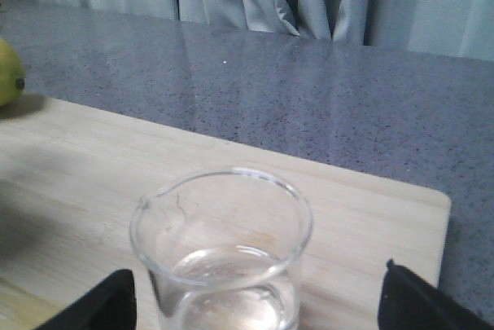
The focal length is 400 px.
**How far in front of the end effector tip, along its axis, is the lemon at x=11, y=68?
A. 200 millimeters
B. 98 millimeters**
A. 200 millimeters

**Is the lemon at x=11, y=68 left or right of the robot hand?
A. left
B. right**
A. left

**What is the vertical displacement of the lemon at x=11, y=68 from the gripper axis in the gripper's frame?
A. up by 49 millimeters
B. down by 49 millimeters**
A. up by 49 millimeters

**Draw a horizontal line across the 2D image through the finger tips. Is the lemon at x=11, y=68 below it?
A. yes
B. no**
B. no

